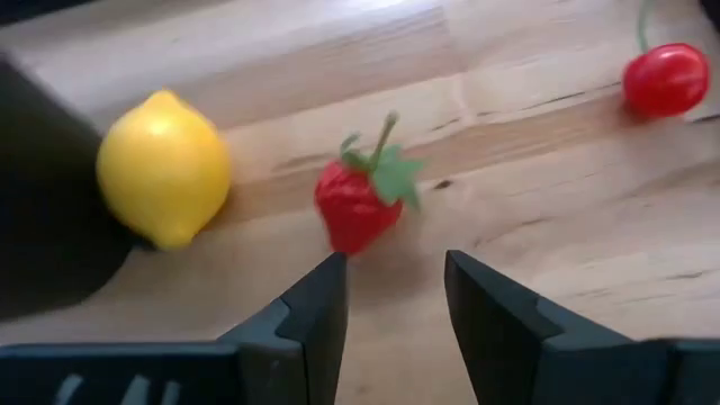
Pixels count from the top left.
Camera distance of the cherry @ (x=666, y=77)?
12.8cm.
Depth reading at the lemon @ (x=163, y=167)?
12.7cm.
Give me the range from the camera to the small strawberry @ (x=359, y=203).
12.5cm.
